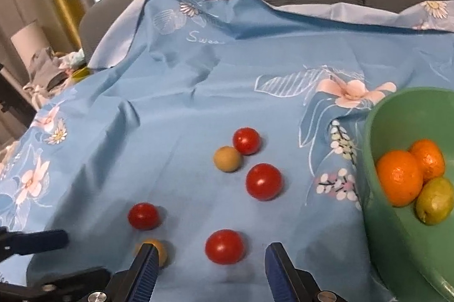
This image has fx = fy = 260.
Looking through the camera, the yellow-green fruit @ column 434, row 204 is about 14 centimetres away.
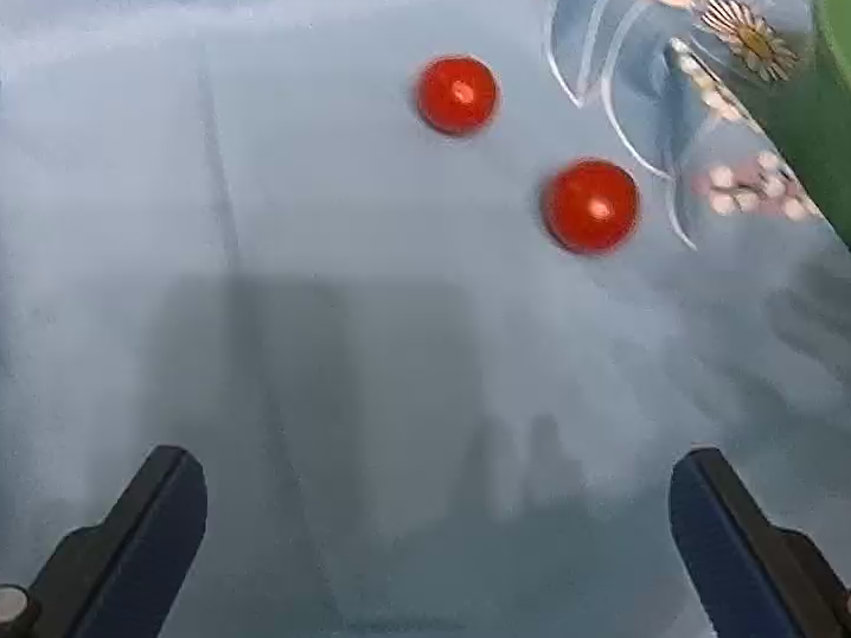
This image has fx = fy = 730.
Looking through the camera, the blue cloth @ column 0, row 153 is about 21 centimetres away.
